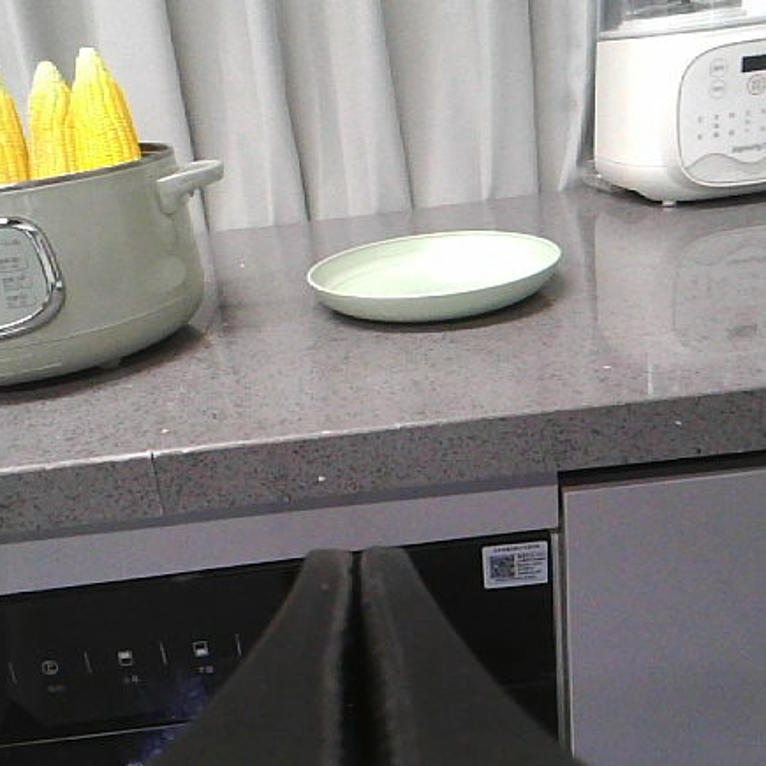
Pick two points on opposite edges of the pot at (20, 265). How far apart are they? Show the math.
Actual size ≈ 12.3 cm
Edges: (9, 185), (36, 377)
Apparent size = √((36 - 9)² + (377 - 185)²) = 194 px
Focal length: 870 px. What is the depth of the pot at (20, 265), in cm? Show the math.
Depth = focal length × actual size / apparent size = 870 × 12.3 / 194 = 55.2 cm
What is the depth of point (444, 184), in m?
1.08
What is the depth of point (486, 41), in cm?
100.5
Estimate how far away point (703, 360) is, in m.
0.52
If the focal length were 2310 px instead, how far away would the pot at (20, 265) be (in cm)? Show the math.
Depth = focal length × actual size / apparent size = 2310 × 12.3 / 194 = 146.5 cm
